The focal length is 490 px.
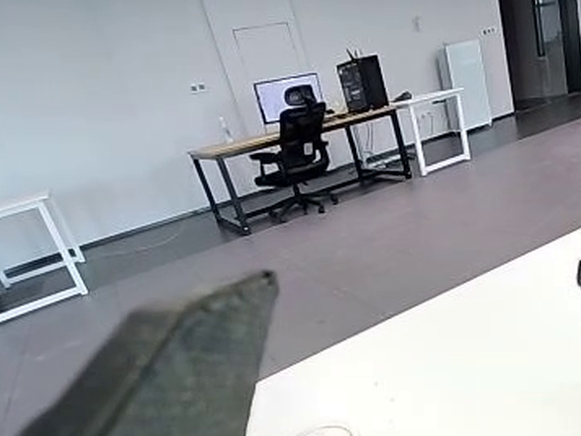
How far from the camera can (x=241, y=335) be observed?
0.088 m

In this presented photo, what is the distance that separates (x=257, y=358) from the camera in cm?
9.3

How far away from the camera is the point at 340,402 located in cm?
40.2

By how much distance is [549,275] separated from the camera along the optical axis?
50.8 cm

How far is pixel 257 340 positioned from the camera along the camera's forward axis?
9.4 cm

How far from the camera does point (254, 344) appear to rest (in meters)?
0.092

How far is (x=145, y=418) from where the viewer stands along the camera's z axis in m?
0.063

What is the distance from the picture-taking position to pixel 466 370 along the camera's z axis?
0.393 m

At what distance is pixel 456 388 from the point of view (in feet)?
1.232
